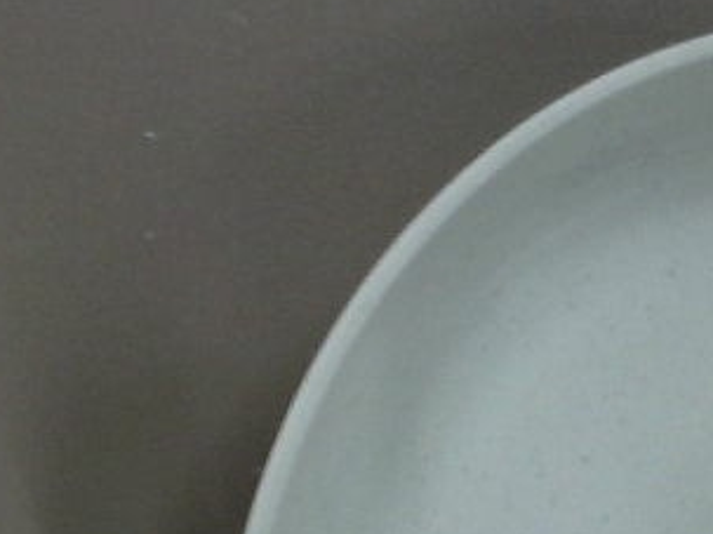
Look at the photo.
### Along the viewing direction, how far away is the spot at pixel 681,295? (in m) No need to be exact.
0.17 meters or so.

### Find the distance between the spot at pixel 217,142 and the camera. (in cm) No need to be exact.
The spot at pixel 217,142 sits about 16 centimeters away.

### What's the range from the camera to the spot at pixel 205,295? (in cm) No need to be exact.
That's 16 centimeters.

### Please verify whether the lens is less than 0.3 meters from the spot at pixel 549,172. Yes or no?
Yes.

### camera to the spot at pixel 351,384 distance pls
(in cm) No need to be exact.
Roughly 15 centimeters from the viewpoint.

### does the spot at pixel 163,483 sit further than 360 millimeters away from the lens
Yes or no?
No.

